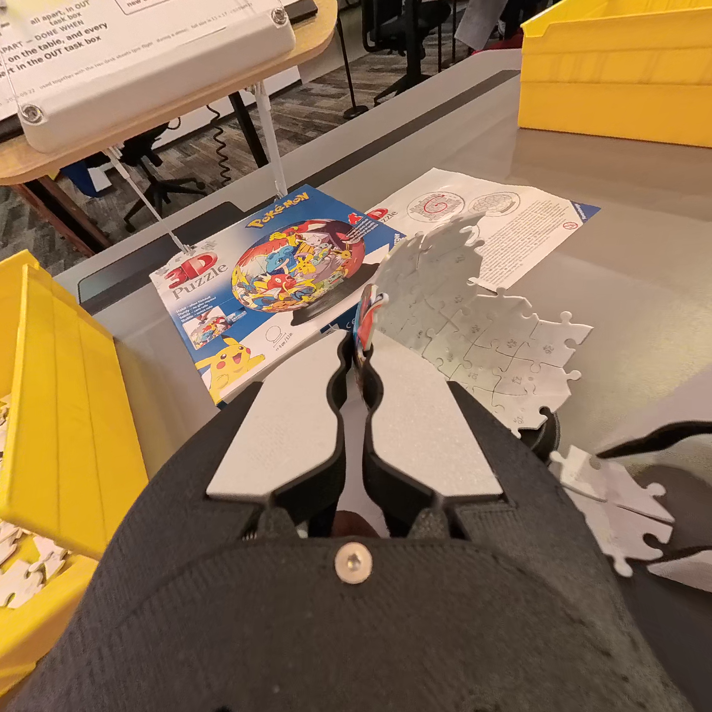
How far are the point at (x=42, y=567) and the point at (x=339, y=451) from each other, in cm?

25.9 centimeters

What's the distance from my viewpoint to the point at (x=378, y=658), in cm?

4.0 centimeters

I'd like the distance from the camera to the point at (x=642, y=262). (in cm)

23.7 centimeters

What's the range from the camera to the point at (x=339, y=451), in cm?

7.3 centimeters

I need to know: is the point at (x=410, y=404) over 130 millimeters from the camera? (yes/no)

no

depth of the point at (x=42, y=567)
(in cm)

19.3 centimeters

